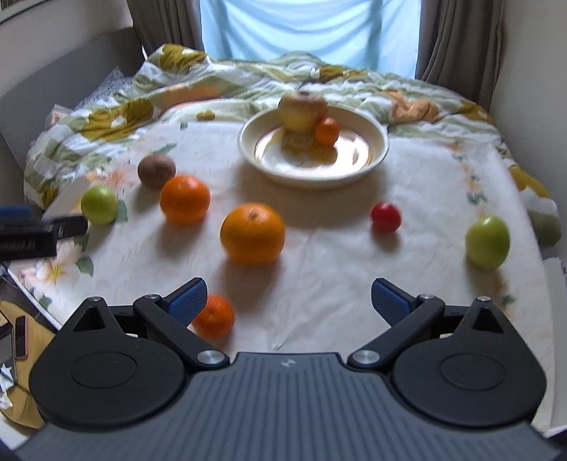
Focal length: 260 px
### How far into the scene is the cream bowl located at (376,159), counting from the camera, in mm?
310 mm

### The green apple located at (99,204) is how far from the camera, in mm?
263 mm

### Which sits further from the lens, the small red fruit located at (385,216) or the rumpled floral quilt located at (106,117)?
the rumpled floral quilt

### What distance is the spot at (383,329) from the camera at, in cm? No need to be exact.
20 cm

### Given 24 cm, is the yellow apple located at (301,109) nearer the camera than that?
nope

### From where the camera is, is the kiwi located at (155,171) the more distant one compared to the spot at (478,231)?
yep

